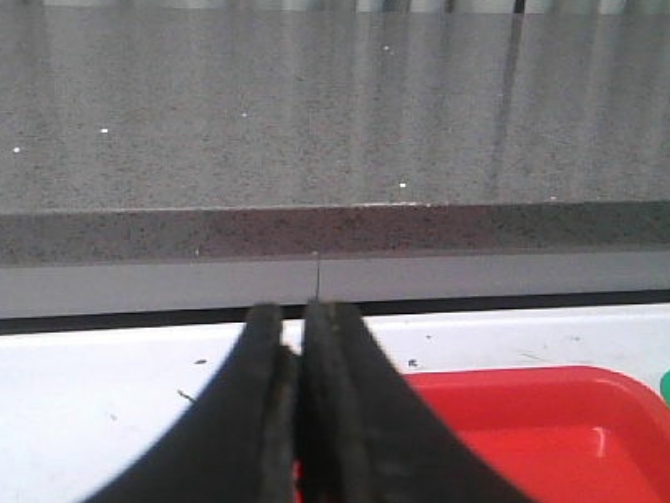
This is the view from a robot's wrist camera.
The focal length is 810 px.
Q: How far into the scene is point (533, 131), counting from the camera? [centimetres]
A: 74.3 cm.
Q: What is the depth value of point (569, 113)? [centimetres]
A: 79.3 cm.
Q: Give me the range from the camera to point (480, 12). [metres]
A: 1.221 m.
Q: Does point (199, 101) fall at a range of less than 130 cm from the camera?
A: Yes.
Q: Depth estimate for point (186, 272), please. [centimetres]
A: 58.9 cm.
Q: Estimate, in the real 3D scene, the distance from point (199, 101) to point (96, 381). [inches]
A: 12.6 in.
